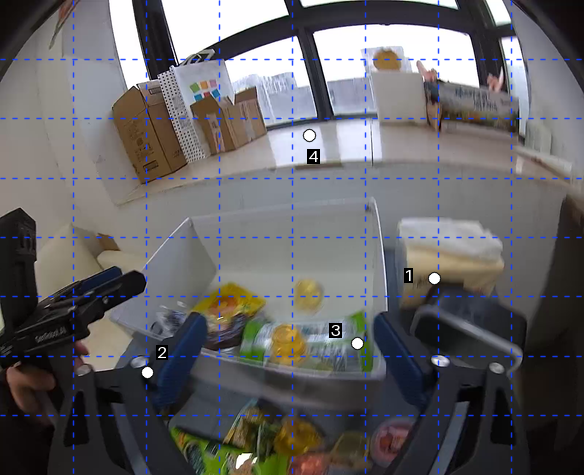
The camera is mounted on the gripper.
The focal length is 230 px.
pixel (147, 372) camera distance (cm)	6.1
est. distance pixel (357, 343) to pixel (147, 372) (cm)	21.6
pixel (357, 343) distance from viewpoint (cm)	22.6
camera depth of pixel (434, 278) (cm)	20.5
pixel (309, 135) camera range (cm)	59.0
